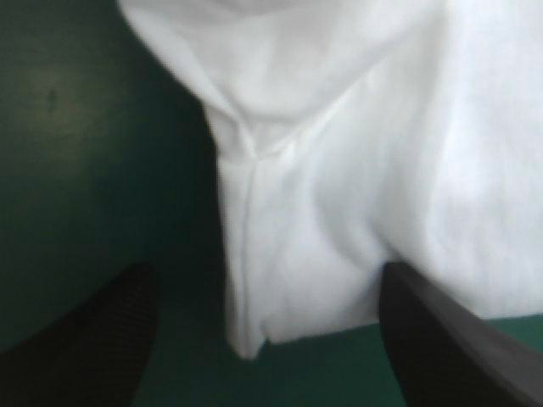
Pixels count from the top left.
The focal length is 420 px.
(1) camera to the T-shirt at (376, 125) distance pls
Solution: About 10.8 centimeters
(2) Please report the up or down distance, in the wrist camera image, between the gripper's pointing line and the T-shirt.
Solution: 4.8 centimeters up
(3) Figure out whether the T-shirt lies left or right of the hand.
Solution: Right
